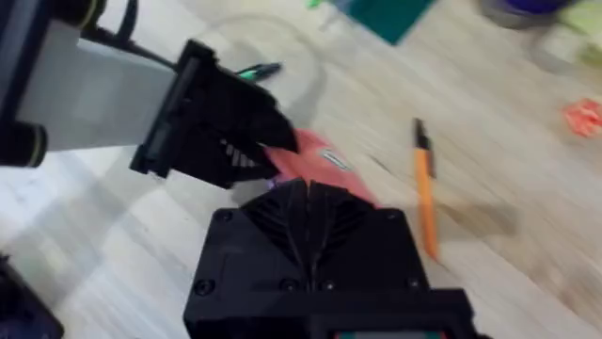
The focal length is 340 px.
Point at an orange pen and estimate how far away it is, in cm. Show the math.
Pixel: (425, 189)
Edge pixels: (421, 120), (429, 255)
Apparent size = sqrt((429 - 421)^2 + (255 - 120)^2) = 135 px
Actual size: about 14.1 cm
Depth = focal length * actual size / apparent size = 340 * 14.1 / 135 = 35.5 cm
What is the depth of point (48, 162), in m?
0.435
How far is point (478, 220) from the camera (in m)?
0.351
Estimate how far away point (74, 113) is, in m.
0.168
